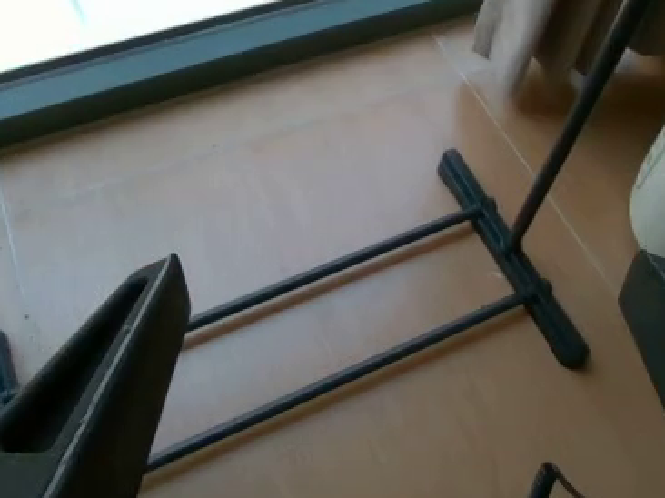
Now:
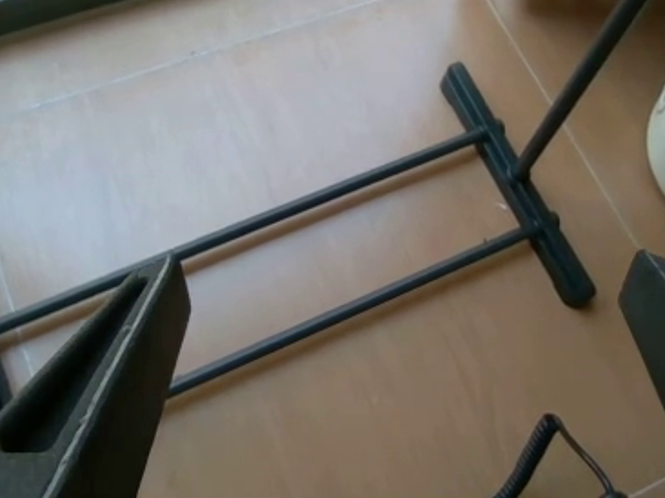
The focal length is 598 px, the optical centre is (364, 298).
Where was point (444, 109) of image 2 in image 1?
[441, 191]
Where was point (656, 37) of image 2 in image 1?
[633, 125]
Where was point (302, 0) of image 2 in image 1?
[312, 101]
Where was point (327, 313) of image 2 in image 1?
[335, 375]
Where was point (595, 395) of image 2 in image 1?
[596, 452]
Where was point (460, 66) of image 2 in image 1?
[454, 152]
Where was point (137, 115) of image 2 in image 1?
[163, 200]
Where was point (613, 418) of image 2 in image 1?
[615, 475]
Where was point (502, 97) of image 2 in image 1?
[494, 179]
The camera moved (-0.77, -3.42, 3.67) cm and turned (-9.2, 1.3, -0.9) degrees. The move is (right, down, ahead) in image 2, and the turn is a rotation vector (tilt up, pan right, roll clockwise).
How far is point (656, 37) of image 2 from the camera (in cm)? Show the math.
Same point in image 1: (633, 125)
Lens distortion: small
With the camera's turn undone = (633, 125) rotated by (9.2, -1.3, 0.9) degrees = (636, 22)
Shift in x = 636 - 656 = -20 px
Pixels from centre = 636 - 364 = 272 px
Depth = (focal length * move right - pixels from centre * move ahead) / shift = (598 * (-0.77) - 272 * 3.67) / (-20) = (-460.46 - 998.24) / (-20) = -1458.7 / (-20) = 72.9 cm
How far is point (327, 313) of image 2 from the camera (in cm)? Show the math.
Same point in image 1: (335, 375)
Lens distortion: small
With the camera's turn undone = (335, 375) rotated by (9.2, -1.3, 0.9) degrees = (321, 278)
Shift in y = 278 - 313 = -35 px
Pixels from centre = 278 - 298 = -20 px
Depth = (focal length * move down - pixels from centre * move ahead) / shift = (598 * (-3.42) - (-20) * 3.67) / (-35) = (-2045.16 - (-73.4)) / (-35) = -1971.76 / (-35) = 56.3 cm
